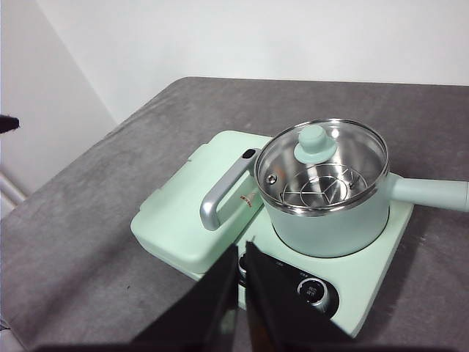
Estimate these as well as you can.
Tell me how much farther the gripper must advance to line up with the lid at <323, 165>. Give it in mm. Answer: 268 millimetres more.
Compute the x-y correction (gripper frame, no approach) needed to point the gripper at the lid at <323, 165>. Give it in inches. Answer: It's 3.9 inches to the right and 2.4 inches down.
